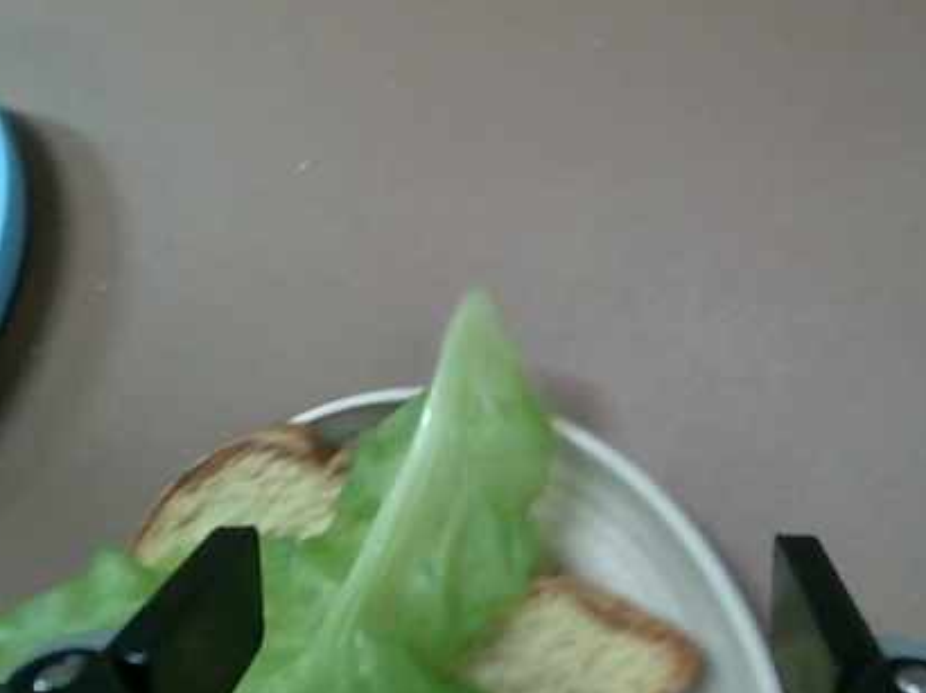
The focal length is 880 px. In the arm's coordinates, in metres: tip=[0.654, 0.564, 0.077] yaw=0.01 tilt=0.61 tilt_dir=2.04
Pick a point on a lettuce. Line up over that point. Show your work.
Lettuce: pixel (407, 572)
Spot straight below the gripper: (614, 571)
Error right in the image ≈ -0.036 m
Error up in the image ≈ -0.001 m
Image right, in the arm's axes = (cos(yaw), sin(yaw)) = (cos(0.01), sin(0.01)) = (1.000, 0.010)
Image up, in the arm's axes = (-sin(yaw), cos(yaw)) = (-0.010, 1.000)
Move = error right × image right + error up × image up = -0.036 × (1.000, 0.010) + (-0.001) × (-0.010, 1.000) = (-0.036, -0.001) m
Target = tip + move = (0.654, 0.564) + (-0.036, -0.001) = (0.618, 0.563) m
Distance to move = √((-0.036)² + (-0.001)²) = 0.036 m
Lined up before moving (within 0.02 m)? 0.036 ≥ 0.02, so no
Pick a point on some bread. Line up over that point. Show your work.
Bread: pixel (577, 673)
Spot straight below the gripper: (614, 571)
Error right in the image ≈ -0.007 m
Error up in the image ≈ -0.023 m
Image right, in the arm's axes = (cos(yaw), sin(yaw)) = (cos(0.01), sin(0.01)) = (1.000, 0.010)
Image up, in the arm's axes = (-sin(yaw), cos(yaw)) = (-0.010, 1.000)
Move = error right × image right + error up × image up = -0.007 × (1.000, 0.010) + (-0.023) × (-0.010, 1.000) = (-0.007, -0.023) m
Target = tip + move = (0.654, 0.564) + (-0.007, -0.023) = (0.647, 0.541) m
Distance to move = √((-0.007)² + (-0.023)²) = 0.024 m
Lined up before moving (within 0.02 m)? 0.024 ≥ 0.02, so no
